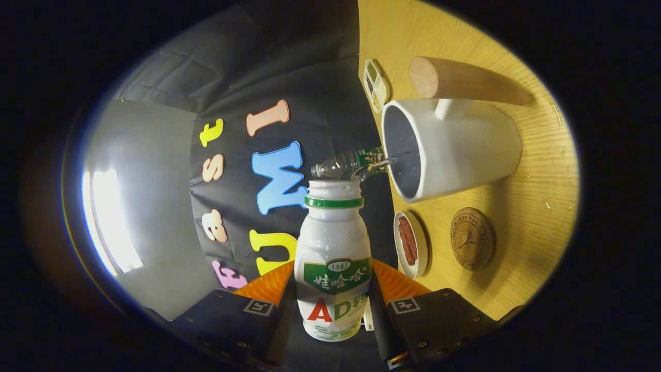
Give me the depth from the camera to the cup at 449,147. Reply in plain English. Around 5.9 cm.
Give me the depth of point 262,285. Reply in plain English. Around 8.7 cm.
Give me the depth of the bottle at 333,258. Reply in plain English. Around 9.2 cm.
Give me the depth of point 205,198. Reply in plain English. Around 91.4 cm.
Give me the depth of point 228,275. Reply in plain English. Around 84.9 cm.
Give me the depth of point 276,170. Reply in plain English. Around 82.3 cm.
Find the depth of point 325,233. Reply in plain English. Roughly 9.6 cm.
